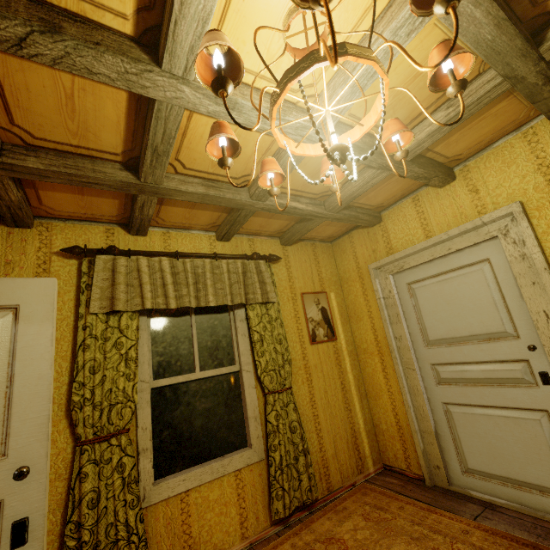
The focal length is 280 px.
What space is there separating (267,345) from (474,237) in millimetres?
2181

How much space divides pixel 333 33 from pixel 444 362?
2.96 metres

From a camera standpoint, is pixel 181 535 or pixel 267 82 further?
pixel 181 535

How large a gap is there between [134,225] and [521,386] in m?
3.53

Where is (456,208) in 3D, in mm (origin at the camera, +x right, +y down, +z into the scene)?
(1707, -625, 2582)

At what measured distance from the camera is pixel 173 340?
260 centimetres

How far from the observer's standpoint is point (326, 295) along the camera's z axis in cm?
363

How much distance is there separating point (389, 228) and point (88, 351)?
10.4 feet

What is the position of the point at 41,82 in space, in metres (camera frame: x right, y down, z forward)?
(-1.09, -0.90, 1.29)

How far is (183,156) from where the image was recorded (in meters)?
1.90

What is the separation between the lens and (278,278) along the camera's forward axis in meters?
3.33

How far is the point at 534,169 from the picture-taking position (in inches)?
83.4

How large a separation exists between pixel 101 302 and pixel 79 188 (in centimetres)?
88

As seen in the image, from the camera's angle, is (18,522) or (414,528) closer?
(18,522)

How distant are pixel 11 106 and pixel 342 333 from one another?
3.50m

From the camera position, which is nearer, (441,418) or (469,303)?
(469,303)

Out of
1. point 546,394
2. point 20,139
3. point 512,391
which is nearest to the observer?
point 20,139

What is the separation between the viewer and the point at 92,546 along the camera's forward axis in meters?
1.78

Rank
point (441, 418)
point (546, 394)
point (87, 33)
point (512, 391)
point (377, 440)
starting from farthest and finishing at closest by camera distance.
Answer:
point (377, 440) > point (441, 418) > point (512, 391) > point (546, 394) > point (87, 33)

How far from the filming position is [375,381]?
3.36m

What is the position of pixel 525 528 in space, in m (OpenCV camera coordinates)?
(1.84, 1.87, 2.02)

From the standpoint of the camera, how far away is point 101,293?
2207 mm

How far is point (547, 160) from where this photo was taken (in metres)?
2.05
